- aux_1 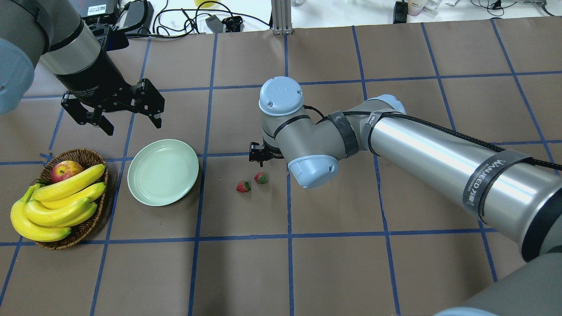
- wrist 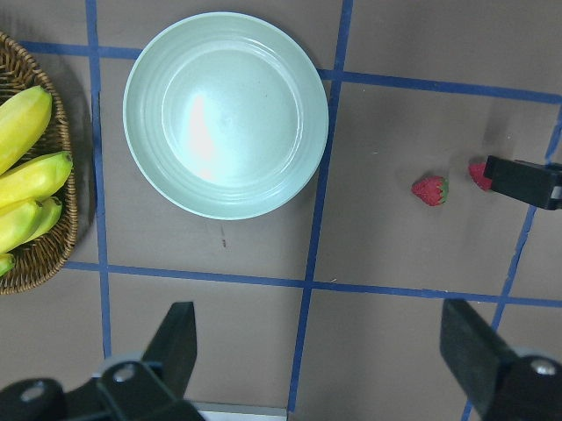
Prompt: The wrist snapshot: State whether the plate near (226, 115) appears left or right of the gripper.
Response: left

